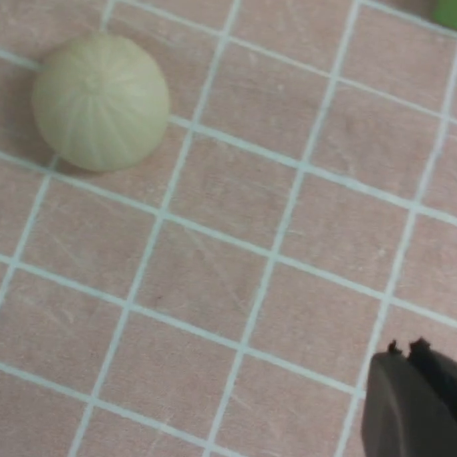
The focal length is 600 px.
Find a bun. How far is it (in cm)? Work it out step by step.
Position in the image: (101, 102)
Endpoints: (75, 38), (126, 167)
Apparent size = √((126 - 75)² + (167 - 38)²) = 139 px
True size ≈ 5.1 cm
Depth = focal length · true size / apparent size = 600 · 5.1 / 139 = 22.0 cm
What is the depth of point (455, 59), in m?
0.264
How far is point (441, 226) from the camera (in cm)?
25.4
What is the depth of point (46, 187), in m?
0.252
